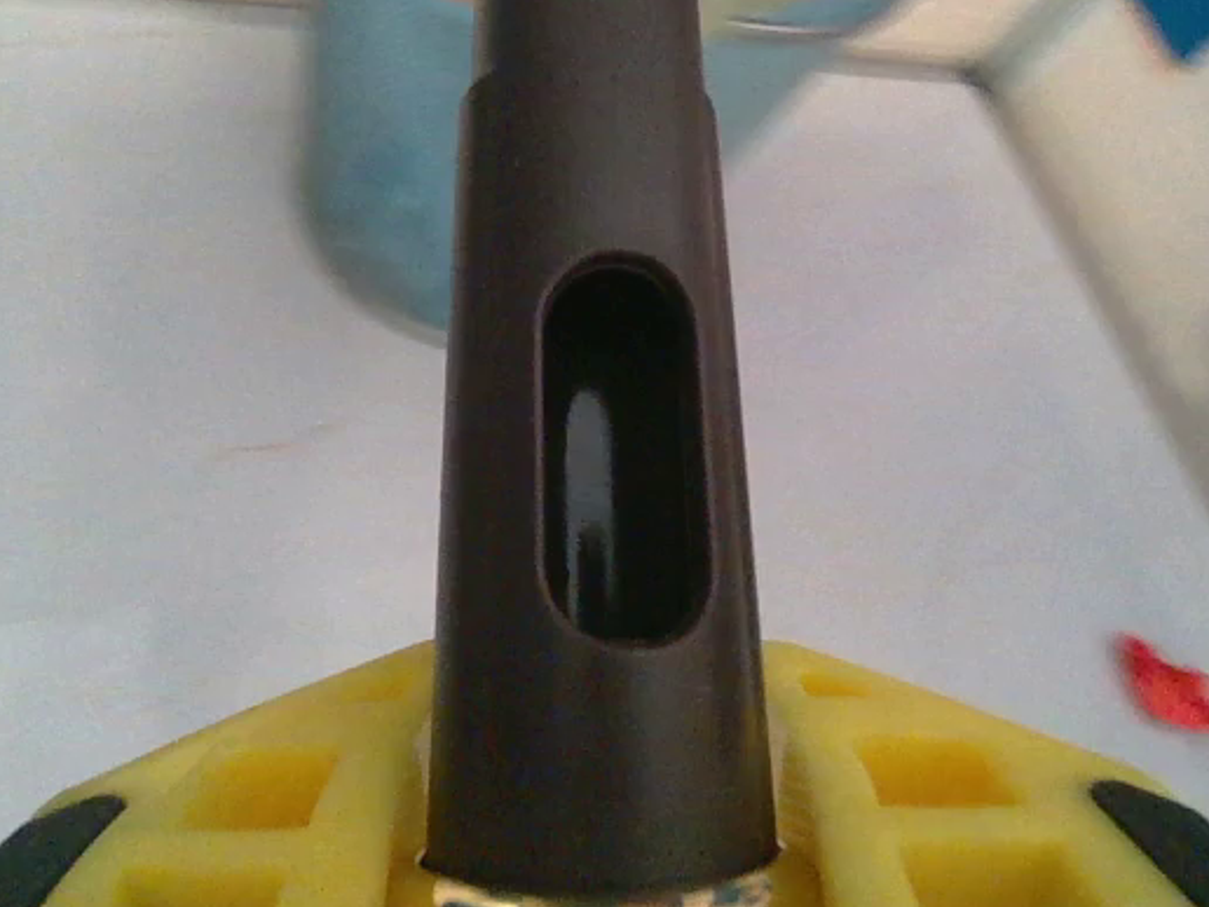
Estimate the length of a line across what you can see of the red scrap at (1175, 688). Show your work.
Real span ≈ 4.0 cm
Opposite edges: (1157, 722), (1187, 669)
Apparent span = √((1187 − 1157)² + (722 − 669)²) = 61 px
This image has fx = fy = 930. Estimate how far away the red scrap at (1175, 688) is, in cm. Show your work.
Distance = focal length × real span ÷ apparent span = 930 × 4.0 ÷ 61 = 61.0 cm
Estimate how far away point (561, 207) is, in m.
0.072
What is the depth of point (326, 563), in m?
0.447
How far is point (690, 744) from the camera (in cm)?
6.3
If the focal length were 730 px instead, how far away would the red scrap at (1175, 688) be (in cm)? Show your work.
Distance = focal length × real span ÷ apparent span = 730 × 4.0 ÷ 61 = 47.9 cm
